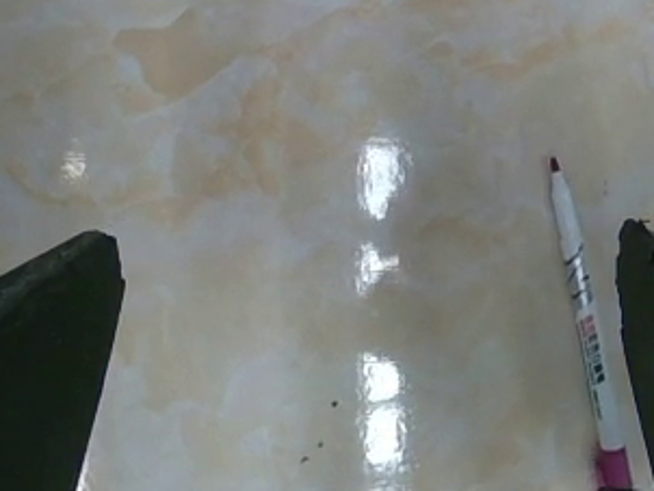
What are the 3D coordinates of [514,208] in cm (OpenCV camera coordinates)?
(7.8, -1.6, 35.1)

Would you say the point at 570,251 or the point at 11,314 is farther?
the point at 570,251

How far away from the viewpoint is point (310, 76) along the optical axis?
31.6 cm

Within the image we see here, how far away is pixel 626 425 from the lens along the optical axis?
372 millimetres

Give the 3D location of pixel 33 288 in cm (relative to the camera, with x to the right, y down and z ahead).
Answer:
(-3.9, 0.6, 11.6)

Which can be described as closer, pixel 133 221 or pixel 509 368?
pixel 133 221

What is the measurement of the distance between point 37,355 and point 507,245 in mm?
262

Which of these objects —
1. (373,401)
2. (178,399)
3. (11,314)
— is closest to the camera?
(11,314)

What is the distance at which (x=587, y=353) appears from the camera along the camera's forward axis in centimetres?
36.9

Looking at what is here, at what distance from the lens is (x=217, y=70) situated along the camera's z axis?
0.304 meters

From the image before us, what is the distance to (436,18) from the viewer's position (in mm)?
331

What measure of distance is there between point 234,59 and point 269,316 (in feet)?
0.315

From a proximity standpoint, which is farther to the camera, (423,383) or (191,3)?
(423,383)

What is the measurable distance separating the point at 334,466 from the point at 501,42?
0.595 feet

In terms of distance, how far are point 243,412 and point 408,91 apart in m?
0.137

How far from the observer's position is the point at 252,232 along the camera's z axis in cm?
31.5

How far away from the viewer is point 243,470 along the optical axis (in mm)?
324

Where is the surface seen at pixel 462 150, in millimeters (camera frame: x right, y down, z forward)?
(55, -39, 341)

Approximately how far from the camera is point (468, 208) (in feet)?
1.128

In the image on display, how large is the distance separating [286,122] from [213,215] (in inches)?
1.73

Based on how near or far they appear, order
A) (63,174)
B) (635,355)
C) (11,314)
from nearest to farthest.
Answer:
1. (11,314)
2. (635,355)
3. (63,174)

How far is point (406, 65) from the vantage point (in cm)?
32.8

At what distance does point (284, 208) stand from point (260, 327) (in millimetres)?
45
